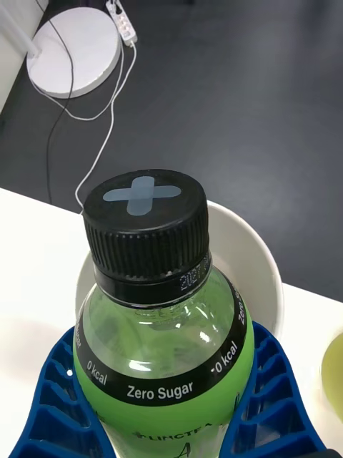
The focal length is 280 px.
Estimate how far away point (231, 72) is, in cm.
137.9
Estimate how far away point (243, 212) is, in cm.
120.5
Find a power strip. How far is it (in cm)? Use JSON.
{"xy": [117, 11], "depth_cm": 157.8}
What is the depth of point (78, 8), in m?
1.63
